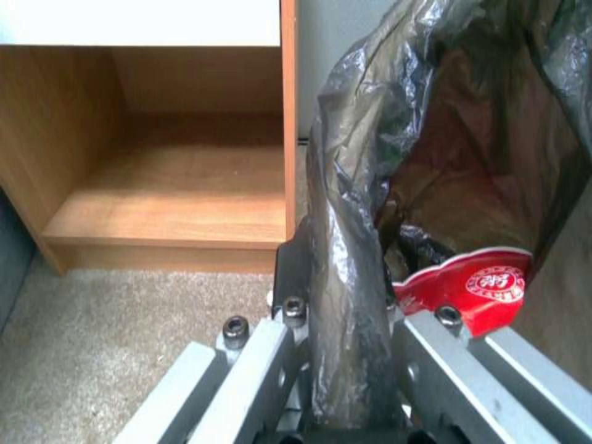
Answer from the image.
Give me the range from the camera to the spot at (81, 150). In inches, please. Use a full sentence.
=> In camera coordinates, the spot at (81, 150) has a depth of 21.0 inches.
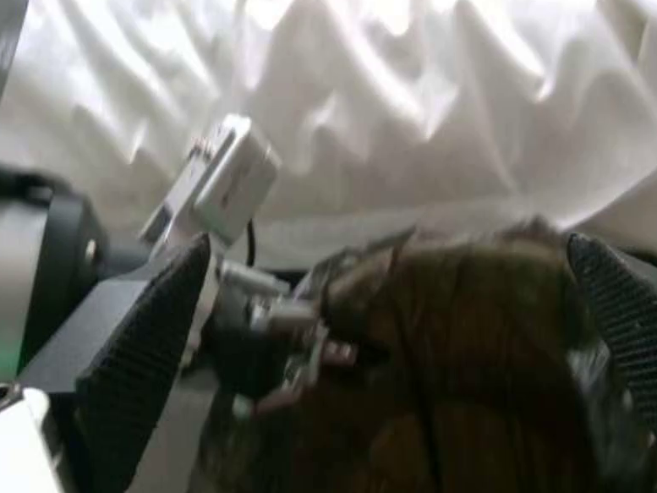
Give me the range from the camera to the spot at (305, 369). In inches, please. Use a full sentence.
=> In camera coordinates, the spot at (305, 369) has a depth of 10.4 inches.
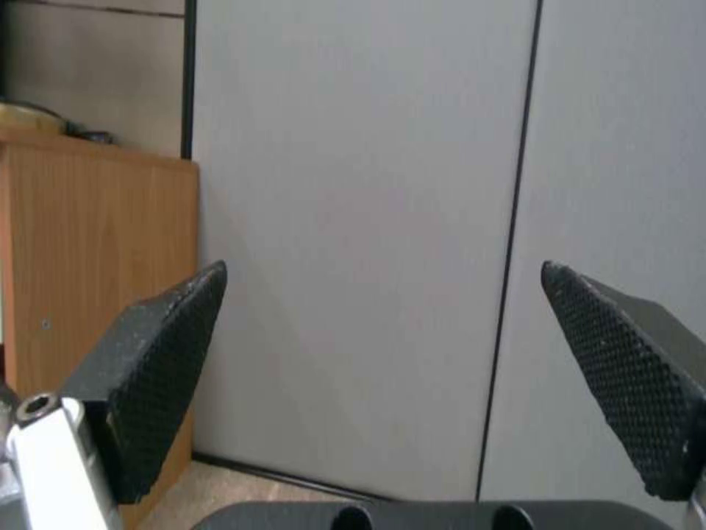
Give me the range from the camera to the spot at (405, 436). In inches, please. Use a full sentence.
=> In camera coordinates, the spot at (405, 436) has a depth of 24.4 inches.
